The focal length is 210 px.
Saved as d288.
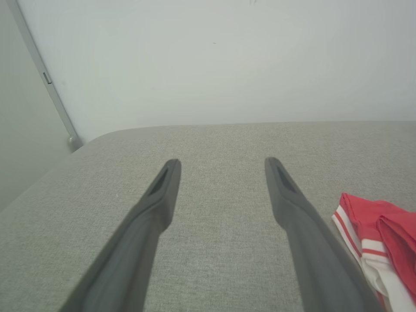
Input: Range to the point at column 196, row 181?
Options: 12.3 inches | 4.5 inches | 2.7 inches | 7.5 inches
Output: 12.3 inches
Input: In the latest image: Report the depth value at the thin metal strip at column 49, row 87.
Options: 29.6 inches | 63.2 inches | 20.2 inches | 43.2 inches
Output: 29.6 inches
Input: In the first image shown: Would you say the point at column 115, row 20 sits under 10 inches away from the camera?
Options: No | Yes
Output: No
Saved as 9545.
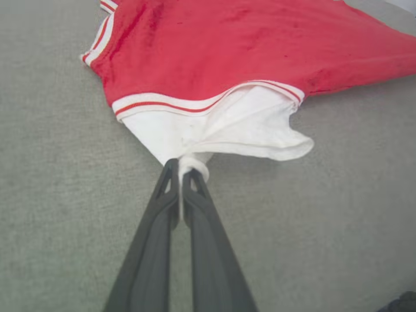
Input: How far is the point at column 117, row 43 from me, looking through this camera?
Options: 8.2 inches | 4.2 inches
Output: 8.2 inches
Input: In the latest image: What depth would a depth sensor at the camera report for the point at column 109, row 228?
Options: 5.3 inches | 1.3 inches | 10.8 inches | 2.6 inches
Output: 5.3 inches
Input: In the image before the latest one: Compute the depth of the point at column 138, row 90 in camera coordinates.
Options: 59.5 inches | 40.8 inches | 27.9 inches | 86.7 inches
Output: 27.9 inches
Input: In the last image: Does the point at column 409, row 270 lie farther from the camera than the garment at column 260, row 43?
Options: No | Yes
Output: No
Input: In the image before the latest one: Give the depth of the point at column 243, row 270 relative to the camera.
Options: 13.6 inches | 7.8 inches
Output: 7.8 inches
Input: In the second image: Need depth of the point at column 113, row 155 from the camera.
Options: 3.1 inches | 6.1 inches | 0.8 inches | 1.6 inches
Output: 6.1 inches
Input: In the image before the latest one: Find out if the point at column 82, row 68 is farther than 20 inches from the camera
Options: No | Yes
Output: Yes
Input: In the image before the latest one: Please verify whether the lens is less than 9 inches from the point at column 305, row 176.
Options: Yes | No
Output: No
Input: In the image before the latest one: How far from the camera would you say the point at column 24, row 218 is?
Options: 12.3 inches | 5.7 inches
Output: 12.3 inches
